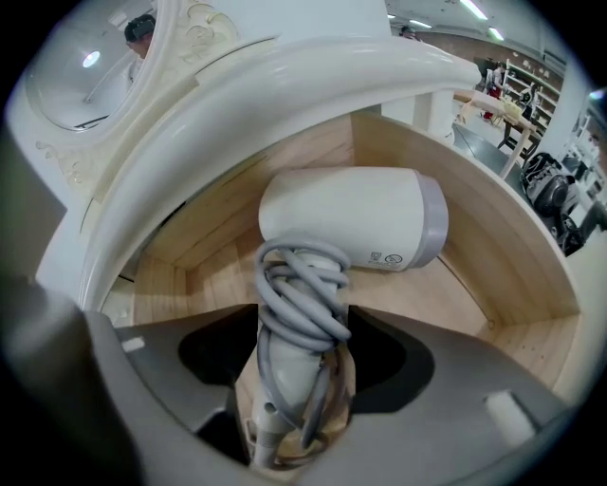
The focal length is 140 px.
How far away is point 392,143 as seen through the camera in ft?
0.329

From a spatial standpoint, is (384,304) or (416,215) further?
(384,304)

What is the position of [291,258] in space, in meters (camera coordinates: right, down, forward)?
(-0.007, 0.010, 0.079)

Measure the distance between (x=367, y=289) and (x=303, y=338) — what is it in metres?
0.077

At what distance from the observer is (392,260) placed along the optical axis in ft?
0.283

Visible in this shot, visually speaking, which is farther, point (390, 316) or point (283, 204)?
point (283, 204)

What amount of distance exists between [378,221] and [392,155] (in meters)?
0.083

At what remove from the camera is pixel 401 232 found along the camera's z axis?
75mm

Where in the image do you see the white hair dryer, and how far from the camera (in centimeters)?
(351, 223), 8.3 centimeters

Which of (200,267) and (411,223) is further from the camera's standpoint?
(200,267)

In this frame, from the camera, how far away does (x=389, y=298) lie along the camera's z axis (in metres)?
0.110

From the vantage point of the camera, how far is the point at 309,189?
0.305 feet

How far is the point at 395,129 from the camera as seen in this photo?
8.8cm

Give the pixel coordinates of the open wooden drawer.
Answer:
[512,248]

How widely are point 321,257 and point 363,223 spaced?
34 mm

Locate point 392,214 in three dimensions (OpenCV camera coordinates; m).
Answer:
(0.051, -0.016, 0.075)

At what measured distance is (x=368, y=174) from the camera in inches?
3.30

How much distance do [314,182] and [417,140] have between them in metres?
0.090

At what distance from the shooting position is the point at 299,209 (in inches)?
3.69
